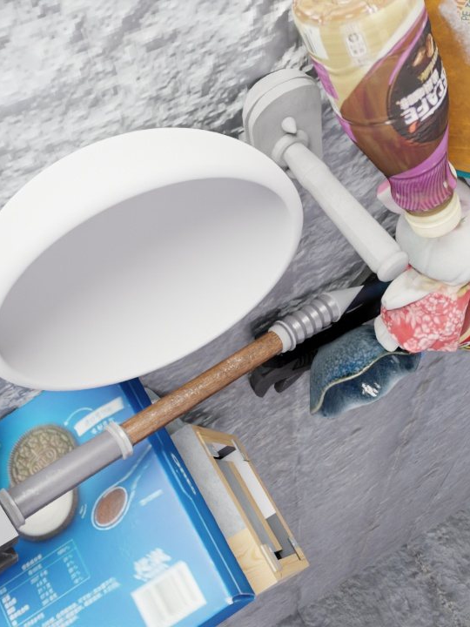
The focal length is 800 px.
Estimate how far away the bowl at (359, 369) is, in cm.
71.6
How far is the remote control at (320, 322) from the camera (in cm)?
67.3
